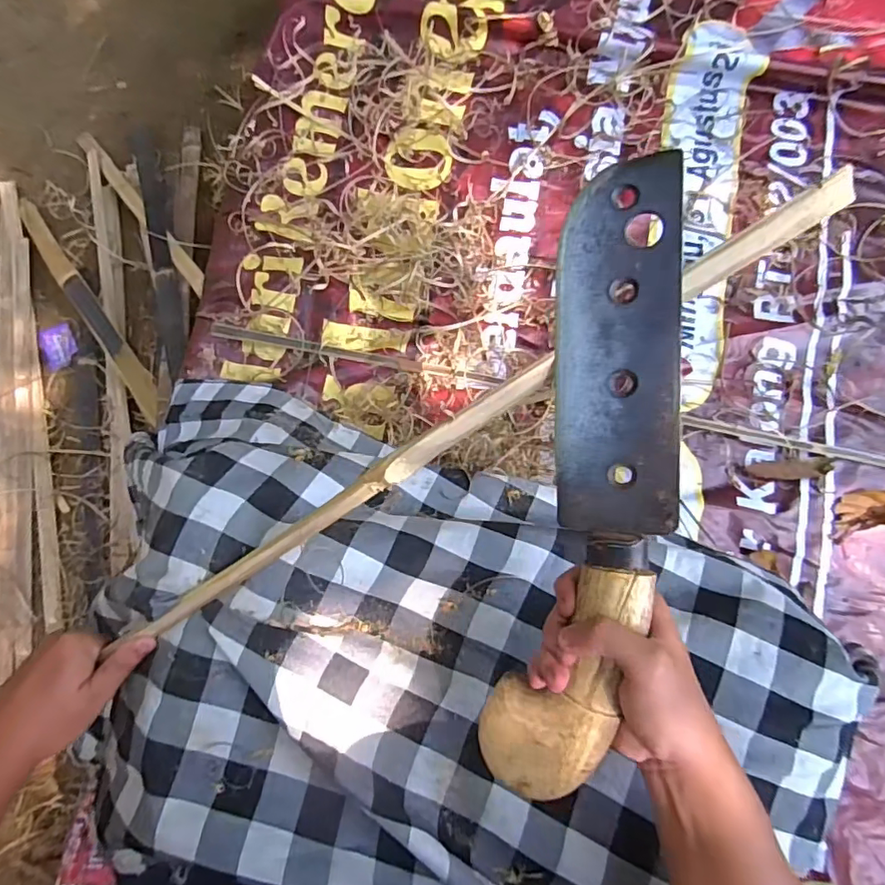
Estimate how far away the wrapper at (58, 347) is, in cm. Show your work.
Opposite edges: (51, 326), (65, 368)
Physical size ≈ 8.5 cm
Apparent size = √((65 − 51)² + (368 − 326)²) = 44 px
Focal length ≈ 550 px
Depth = focal length × physical size / apparent size = 550 × 8.5 / 44 = 106.2 cm
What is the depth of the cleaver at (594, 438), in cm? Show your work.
Opposite edges: (659, 151), (549, 802)
Physical size ≈ 39.3 cm
Apparent size = √((659 − 549)² + (802 − 151)²) = 660 px
Depth = focal length × physical size / apparent size = 550 × 39.3 / 660 = 32.8 cm
